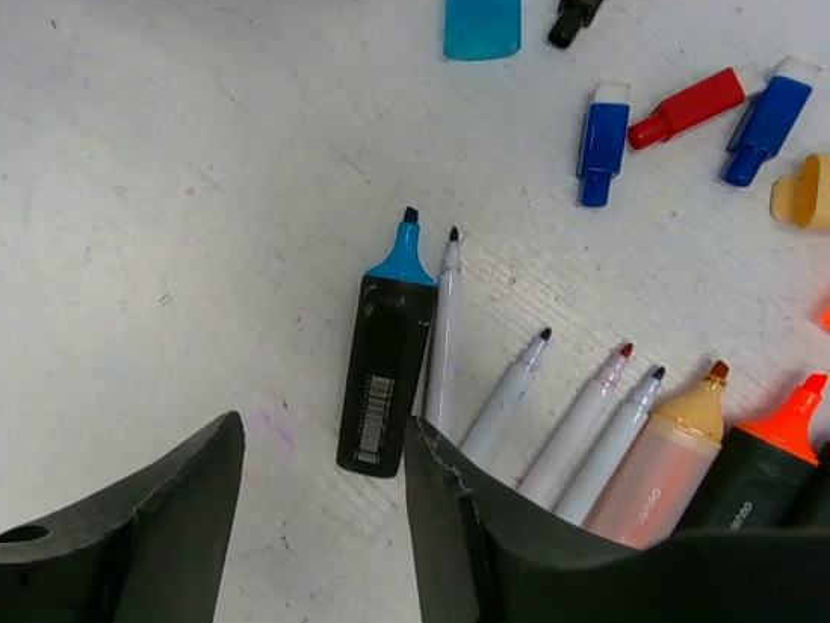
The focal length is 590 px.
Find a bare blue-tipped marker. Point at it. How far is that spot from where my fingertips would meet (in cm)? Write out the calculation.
Where the fingertips would meet: pixel (321, 430), depth ≈ 14.9 cm
Bare blue-tipped marker: pixel (384, 363), depth ≈ 21.5 cm
Forward = object depth − fingertip depth = 21.5 − 14.9 = 6.6 cm
Right of the fingertips ≈ 2.0 cm
Down from the fingertips ≈ -1.7 cm
Straight-line distance = √(forward² + right² + down²) = √(6.6² + 2.0² + (-1.7)²) = 7.1 cm
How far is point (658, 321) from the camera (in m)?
0.209
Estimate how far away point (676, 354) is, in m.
0.209
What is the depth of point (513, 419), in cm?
22.1
